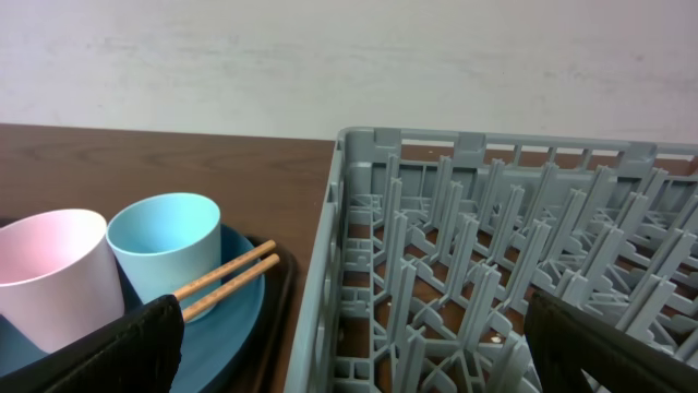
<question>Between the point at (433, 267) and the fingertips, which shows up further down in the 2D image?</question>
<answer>the fingertips</answer>
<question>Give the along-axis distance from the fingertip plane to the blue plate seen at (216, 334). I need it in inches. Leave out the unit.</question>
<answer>5.2</answer>
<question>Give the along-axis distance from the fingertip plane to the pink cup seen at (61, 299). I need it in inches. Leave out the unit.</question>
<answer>4.0</answer>
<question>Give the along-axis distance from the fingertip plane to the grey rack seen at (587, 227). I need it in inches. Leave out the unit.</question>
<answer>10.7</answer>
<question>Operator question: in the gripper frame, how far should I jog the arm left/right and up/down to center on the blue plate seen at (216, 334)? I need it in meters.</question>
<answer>0.101 to the left; 0.141 down</answer>
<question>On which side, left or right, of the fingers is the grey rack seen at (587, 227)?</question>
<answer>right</answer>
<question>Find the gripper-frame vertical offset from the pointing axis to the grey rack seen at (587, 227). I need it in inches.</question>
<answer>4.9 down</answer>
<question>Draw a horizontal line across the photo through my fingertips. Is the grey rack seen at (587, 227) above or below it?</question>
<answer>above</answer>
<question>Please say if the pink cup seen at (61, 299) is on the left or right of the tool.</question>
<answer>left</answer>
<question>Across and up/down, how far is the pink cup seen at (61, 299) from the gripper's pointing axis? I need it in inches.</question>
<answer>7.1 to the left; 3.2 down</answer>
